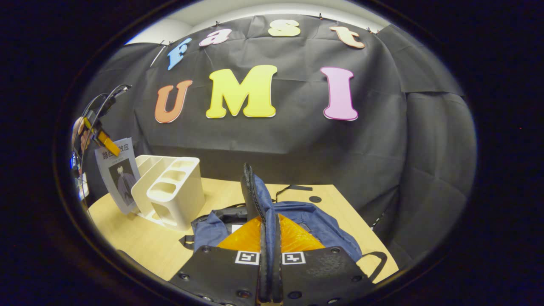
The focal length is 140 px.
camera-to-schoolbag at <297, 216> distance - 38.7 cm
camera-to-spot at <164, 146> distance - 67.6 cm
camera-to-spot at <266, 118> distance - 58.0 cm
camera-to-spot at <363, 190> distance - 60.8 cm
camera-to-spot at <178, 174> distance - 39.1 cm
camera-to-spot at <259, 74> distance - 52.4 cm
